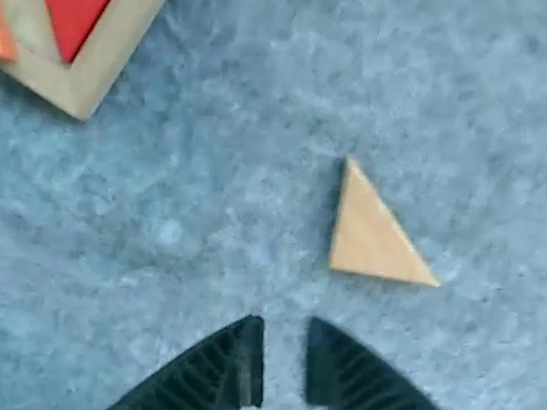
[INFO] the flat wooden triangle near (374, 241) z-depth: 0.161 m
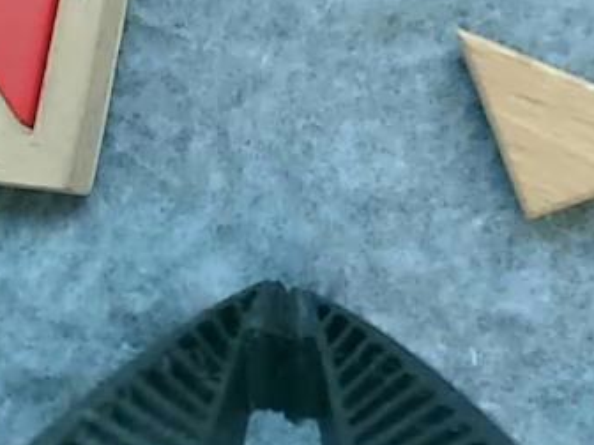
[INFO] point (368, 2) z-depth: 0.142 m
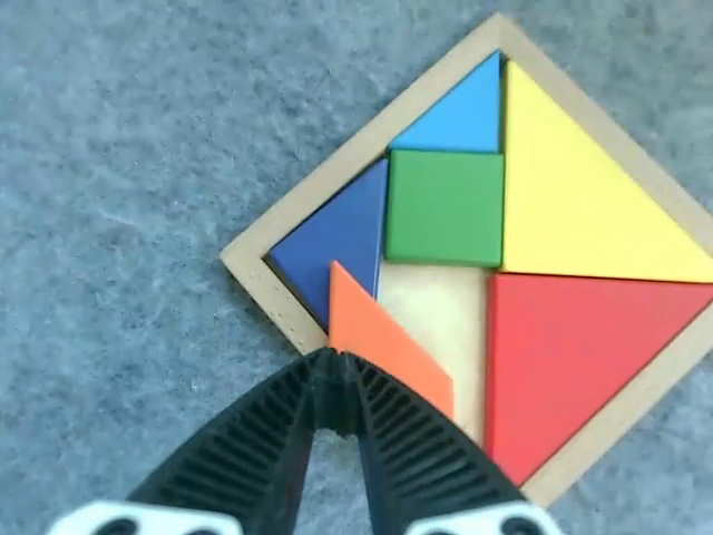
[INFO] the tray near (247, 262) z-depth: 0.154 m
